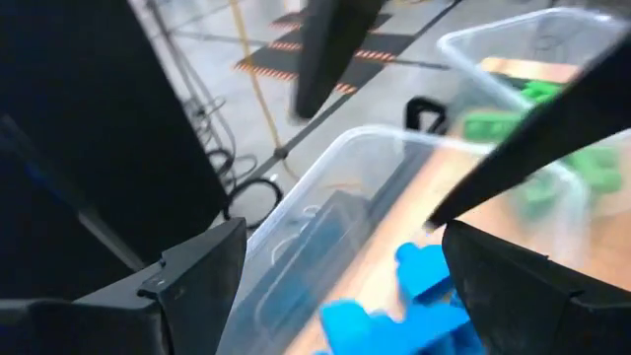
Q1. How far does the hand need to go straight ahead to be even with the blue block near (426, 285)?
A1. Something like 12.5 centimetres.

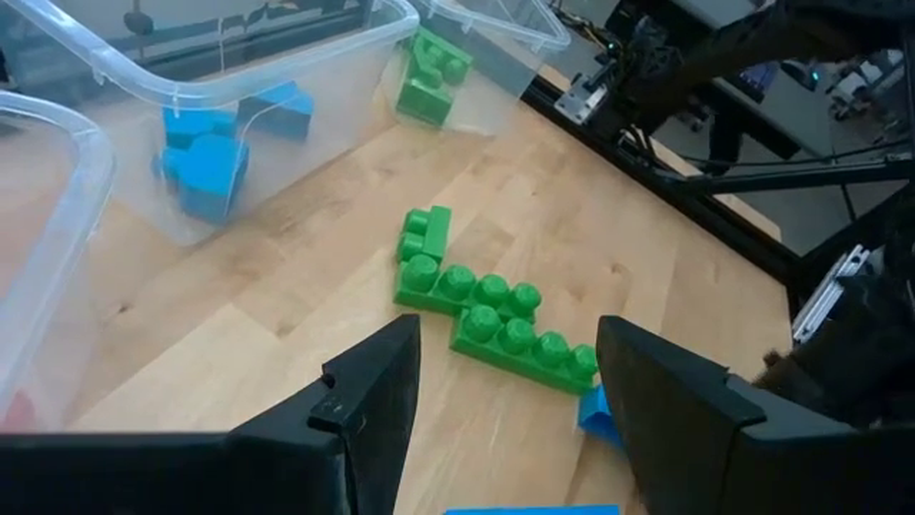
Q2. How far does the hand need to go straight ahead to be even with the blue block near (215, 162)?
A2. Something like 21.6 centimetres.

